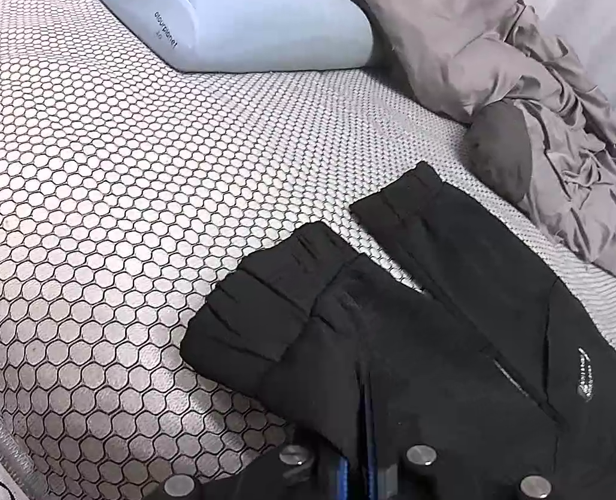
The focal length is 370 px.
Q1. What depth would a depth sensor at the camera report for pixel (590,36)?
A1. 128.2 centimetres or so.

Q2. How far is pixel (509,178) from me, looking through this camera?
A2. Roughly 46.1 centimetres.

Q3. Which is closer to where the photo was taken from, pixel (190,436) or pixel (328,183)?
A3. Pixel (190,436), by the look of it.

